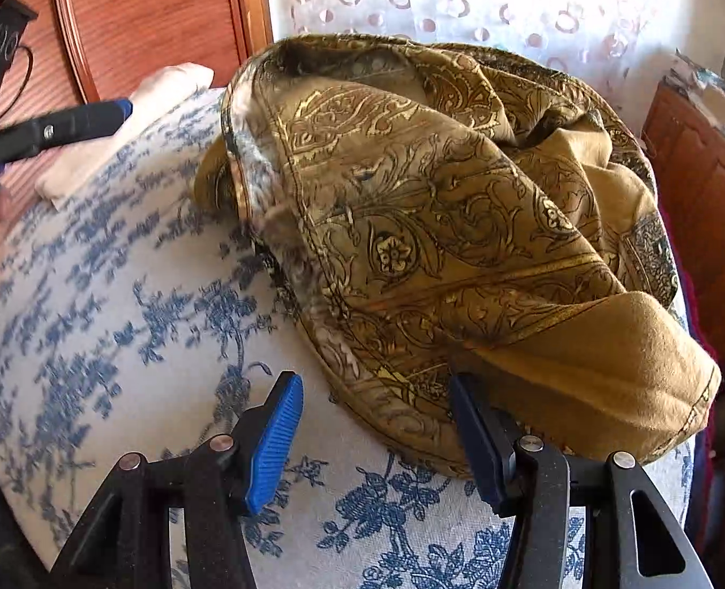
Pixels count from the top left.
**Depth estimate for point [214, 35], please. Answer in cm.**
81.3 centimetres.

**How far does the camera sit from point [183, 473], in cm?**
6.2 centimetres.

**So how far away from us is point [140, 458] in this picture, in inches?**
2.5 inches.

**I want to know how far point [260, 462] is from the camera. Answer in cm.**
7.1 centimetres.

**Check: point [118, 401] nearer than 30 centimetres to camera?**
Yes.

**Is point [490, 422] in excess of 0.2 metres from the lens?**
No.

